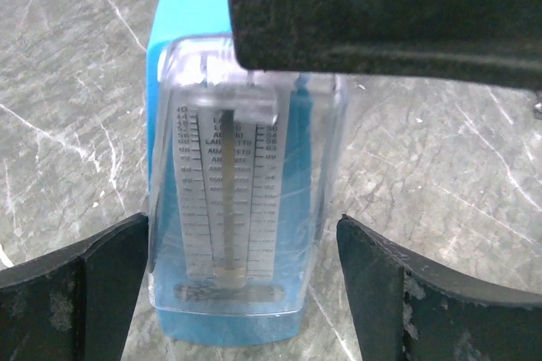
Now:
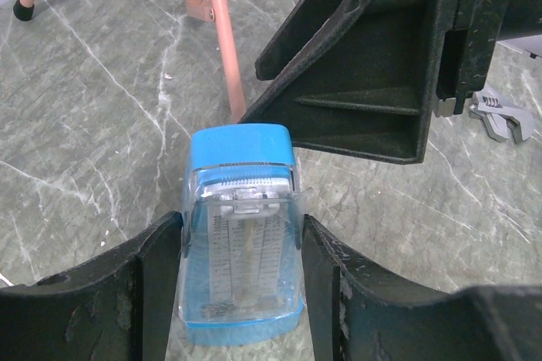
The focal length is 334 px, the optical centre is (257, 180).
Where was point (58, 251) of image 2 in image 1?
[45, 206]
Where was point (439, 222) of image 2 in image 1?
[492, 229]
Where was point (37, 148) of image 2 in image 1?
[45, 100]
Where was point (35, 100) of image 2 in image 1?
[54, 53]
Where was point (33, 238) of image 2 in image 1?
[22, 190]
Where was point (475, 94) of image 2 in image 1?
out of view
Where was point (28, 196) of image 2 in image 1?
[27, 146]
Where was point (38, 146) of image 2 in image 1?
[48, 98]
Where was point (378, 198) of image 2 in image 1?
[417, 194]
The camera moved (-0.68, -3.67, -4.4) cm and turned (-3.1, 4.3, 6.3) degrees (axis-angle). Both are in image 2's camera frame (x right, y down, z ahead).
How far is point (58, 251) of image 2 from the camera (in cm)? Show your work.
In image 1: (45, 206)
Lens distortion: small
With the camera's turn undone = (45, 206) rotated by (3.1, -4.3, -6.3) degrees = (13, 214)
Disparity in x = 13 − 58 = -45 px
Pixels from centre = 13 − 257 = -244 px
Depth = (focal length × move right − pixels from centre × move ahead) ÷ disparity = (334 × (-0.68) − (-244) × (-4.4)) ÷ (-45) = (-227.12 − 1073.6) ÷ (-45) = -1300.72 ÷ (-45) = 28.9 cm
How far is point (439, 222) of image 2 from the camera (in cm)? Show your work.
In image 1: (492, 229)
Lens distortion: small
With the camera's turn undone = (492, 229) rotated by (3.1, -4.3, -6.3) degrees = (458, 185)
Disparity in y = 185 − 222 = -37 px
Pixels from centre = 185 − 180 = 5 px
Depth = (focal length × move down − pixels from centre × move ahead) ÷ disparity = (334 × (-3.67) − 5 × (-4.4)) ÷ (-37) = (-1225.78 − (-22)) ÷ (-37) = -1203.78 ÷ (-37) = 32.5 cm
